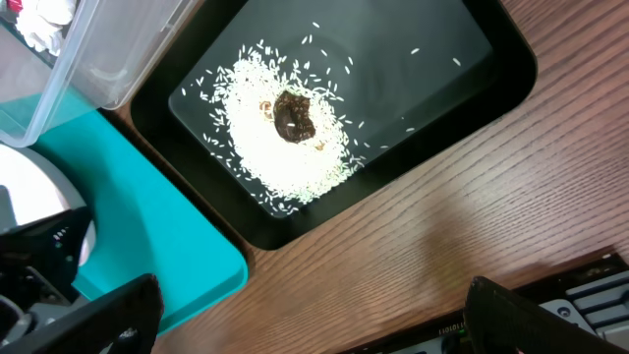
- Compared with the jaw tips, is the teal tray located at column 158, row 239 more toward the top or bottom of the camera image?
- top
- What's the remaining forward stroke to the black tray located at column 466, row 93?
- 6.8 in
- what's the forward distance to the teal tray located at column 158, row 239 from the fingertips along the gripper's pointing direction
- 10.3 in
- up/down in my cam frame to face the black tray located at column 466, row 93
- up
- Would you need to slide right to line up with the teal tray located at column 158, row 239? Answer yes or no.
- no
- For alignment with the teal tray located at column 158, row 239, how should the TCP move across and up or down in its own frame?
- left: 7.7 in / down: 6.7 in
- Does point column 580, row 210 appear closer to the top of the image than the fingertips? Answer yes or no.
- yes
